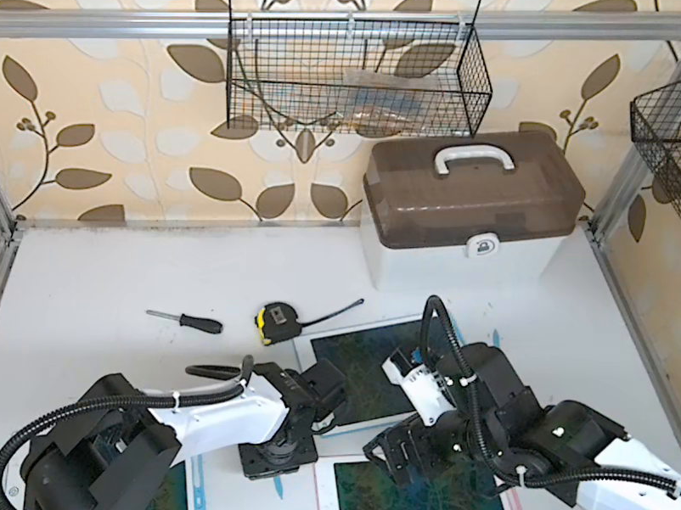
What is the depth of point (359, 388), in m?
1.002
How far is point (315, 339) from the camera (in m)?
1.065
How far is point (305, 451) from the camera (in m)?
0.837
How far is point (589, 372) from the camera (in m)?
1.023
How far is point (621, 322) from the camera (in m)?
1.092
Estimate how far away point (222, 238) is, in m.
1.225
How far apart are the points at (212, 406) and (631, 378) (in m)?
0.782
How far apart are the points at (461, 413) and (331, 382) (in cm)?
16.6
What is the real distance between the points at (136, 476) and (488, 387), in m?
0.336
